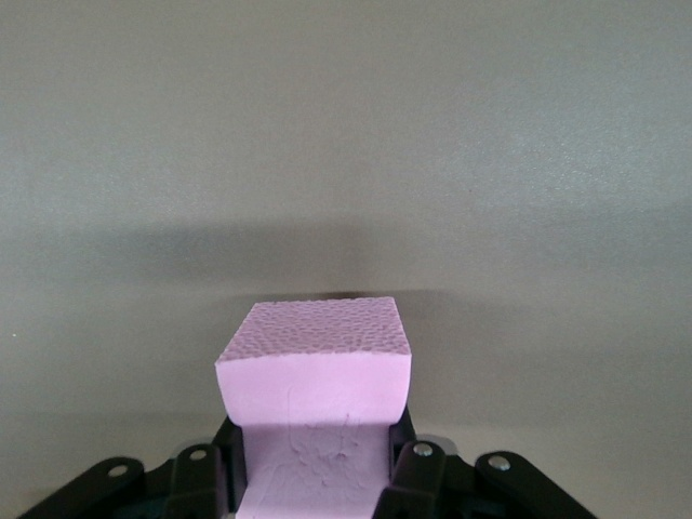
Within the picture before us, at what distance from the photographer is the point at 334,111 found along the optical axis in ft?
0.682

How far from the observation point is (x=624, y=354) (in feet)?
0.693

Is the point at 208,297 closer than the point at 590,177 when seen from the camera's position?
No

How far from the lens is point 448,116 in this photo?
8.03 inches

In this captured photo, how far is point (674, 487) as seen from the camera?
0.218 m

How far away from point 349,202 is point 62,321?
0.176 metres

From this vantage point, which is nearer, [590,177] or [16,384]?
[590,177]

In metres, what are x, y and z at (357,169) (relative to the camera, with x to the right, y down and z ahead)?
(0.004, -0.046, 0.211)

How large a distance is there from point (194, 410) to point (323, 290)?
0.101m

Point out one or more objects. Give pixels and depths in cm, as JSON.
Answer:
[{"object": "pink foam cube", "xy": [315, 373], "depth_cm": 12.6}]

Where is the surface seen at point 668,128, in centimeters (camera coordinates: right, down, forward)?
(15.1, -6.3, 19.6)

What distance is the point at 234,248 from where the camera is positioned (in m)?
0.221

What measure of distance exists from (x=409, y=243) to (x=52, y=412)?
227mm

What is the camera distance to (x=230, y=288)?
0.734 feet

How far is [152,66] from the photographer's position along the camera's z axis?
213 millimetres

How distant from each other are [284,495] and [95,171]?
19.1 centimetres

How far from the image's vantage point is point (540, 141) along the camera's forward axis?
20.2 cm

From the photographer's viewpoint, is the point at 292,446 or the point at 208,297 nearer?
the point at 292,446
